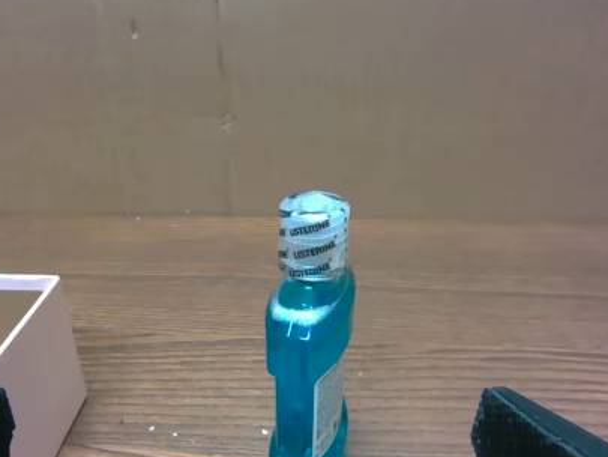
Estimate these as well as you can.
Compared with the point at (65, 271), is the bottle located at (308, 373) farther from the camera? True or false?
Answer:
False.
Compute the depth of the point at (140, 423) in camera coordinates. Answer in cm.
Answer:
In this image, the depth of the point at (140, 423) is roughly 31.9 centimeters.
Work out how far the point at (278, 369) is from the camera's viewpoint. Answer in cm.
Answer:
The depth of the point at (278, 369) is 21.8 centimeters.
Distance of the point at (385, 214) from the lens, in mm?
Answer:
The point at (385, 214) has a depth from the camera of 630 millimeters.
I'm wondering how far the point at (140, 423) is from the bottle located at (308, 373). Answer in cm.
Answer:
The estimated distance from the point at (140, 423) to the bottle located at (308, 373) is 16.9 centimeters.
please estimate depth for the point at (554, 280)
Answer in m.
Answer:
The depth of the point at (554, 280) is 0.505 meters.
